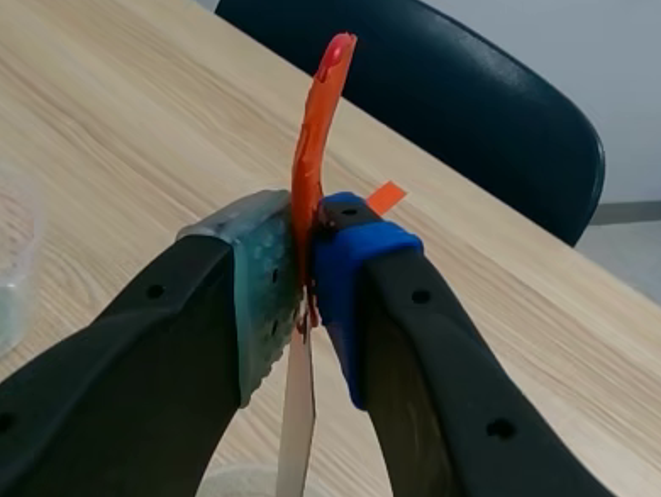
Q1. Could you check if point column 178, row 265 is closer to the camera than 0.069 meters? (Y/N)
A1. N.

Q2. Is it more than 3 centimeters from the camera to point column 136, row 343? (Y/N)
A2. Y.

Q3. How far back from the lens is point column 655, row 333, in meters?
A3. 0.511 meters.

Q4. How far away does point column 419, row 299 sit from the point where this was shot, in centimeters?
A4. 9.0 centimeters.

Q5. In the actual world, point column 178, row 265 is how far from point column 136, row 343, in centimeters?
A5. 2.0 centimeters.

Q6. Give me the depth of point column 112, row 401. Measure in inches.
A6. 2.9 inches.

